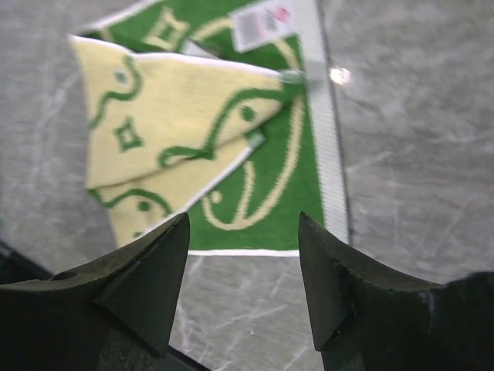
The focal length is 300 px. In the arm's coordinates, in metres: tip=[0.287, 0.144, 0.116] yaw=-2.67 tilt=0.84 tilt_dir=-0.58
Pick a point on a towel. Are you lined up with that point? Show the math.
Towel: at (193, 131)
Going straight down, the gripper lands at: (310, 188)
Offset right in the picture ~ -0.093 m
Offset up in the picture ~ 0.043 m
Picture right, in the arm's axes = (cos(yaw), sin(yaw)) = (cos(-2.67), sin(-2.67)) = (-0.891, -0.454)
Picture up, in the arm's axes = (-sin(yaw), cos(yaw)) = (0.454, -0.891)
Move = offset right * picture right + offset up * picture up = -0.093 * (-0.891, -0.454) + 0.043 * (0.454, -0.891) = (0.102, 0.004) m
New position = tip + move = (0.287, 0.144) + (0.102, 0.004) = (0.389, 0.148) m
Distance to move = sqrt(0.102**2 + 0.004**2) = 0.102 m
Lined up (within 0.02 m)? 0.102 >= 0.02, so no
